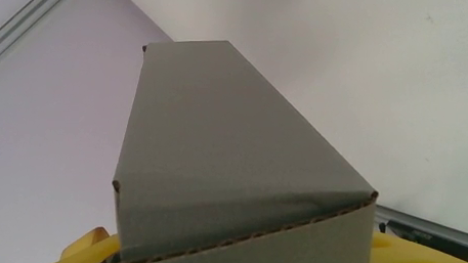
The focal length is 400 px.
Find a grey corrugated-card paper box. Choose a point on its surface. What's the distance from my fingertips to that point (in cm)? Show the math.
Where the fingertips would meet: at (232, 245), depth ≈ 9.4 cm
Grey corrugated-card paper box: at (245, 216), depth ≈ 5.5 cm
Ahead = object depth - fingertip depth = 5.5 - 9.4 = -3.9 cm
Right of the fingertips ≈ 0.1 cm
Down from the fingertips ≈ -1.9 cm
Distance = √(ahead² + right² + down²) = √((-3.9)² + 0.1² + (-1.9)²) = 4.3 cm
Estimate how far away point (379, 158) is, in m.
0.470
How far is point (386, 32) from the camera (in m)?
0.271
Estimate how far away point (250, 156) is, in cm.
6.6
